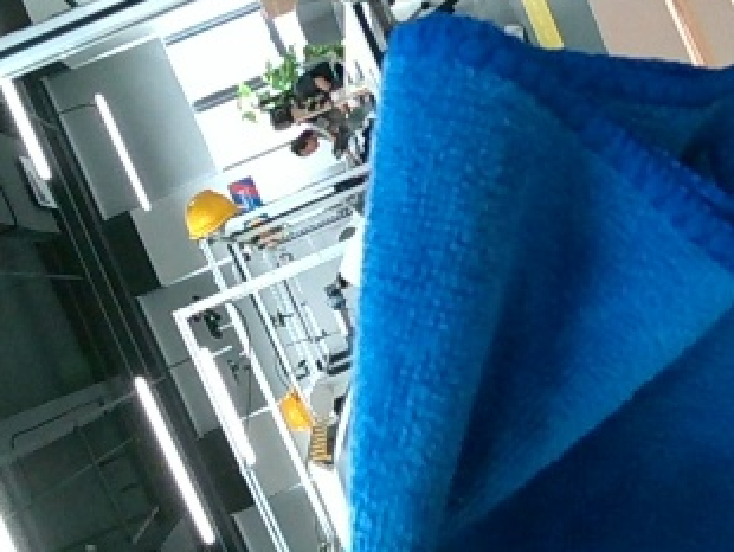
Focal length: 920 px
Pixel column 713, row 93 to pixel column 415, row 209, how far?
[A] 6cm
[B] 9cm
[A] 6cm
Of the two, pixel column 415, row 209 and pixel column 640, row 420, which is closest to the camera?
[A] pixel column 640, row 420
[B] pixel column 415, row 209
[B] pixel column 415, row 209
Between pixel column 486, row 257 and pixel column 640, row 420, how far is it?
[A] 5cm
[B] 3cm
[A] 5cm
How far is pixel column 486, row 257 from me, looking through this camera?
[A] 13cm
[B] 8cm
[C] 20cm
[A] 13cm
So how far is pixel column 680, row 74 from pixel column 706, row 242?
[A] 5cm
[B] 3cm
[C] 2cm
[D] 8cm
[B] 3cm
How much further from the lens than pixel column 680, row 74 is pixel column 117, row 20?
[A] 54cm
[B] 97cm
[B] 97cm
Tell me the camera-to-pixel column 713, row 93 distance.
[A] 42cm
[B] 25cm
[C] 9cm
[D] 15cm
[D] 15cm
